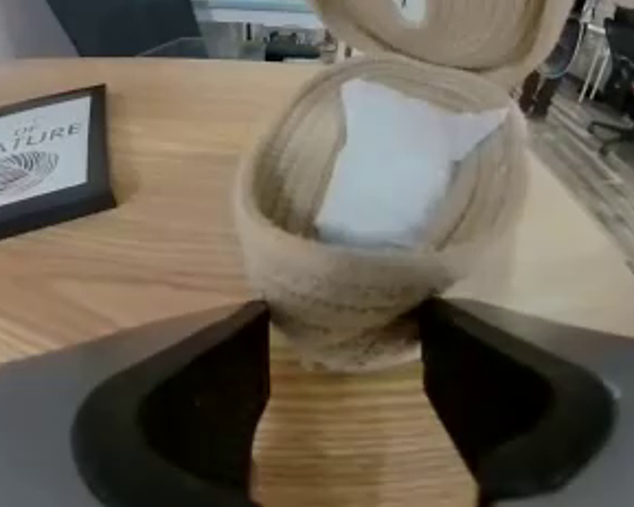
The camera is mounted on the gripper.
What is the depth value of the surface at (584, 262)? Measure in cm.
Answer: The depth is 17.6cm.
What is the depth value of the surface at (420, 400)? Measure in cm.
Answer: The depth is 13.3cm.
What is the depth value of the surface at (242, 53)? Measure in cm.
Answer: The depth is 83.9cm.
What is the depth value of the surface at (248, 137)? Measure in cm.
Answer: The depth is 26.6cm.
What is the depth value of the surface at (218, 42)? Measure in cm.
Answer: The depth is 88.9cm.
What is the depth value of the surface at (156, 286)? Measure in cm.
Answer: The depth is 16.7cm.
